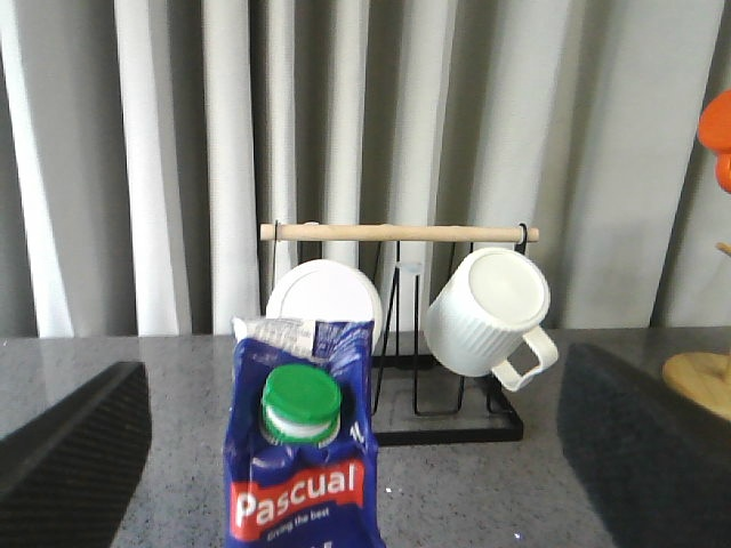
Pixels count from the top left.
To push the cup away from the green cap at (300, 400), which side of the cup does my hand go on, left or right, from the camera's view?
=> left
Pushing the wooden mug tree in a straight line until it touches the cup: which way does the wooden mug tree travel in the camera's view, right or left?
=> left
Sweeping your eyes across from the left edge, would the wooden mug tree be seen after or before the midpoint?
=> after
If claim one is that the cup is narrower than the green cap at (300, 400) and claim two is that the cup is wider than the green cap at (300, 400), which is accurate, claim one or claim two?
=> claim two
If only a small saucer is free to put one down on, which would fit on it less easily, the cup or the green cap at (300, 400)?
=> the cup
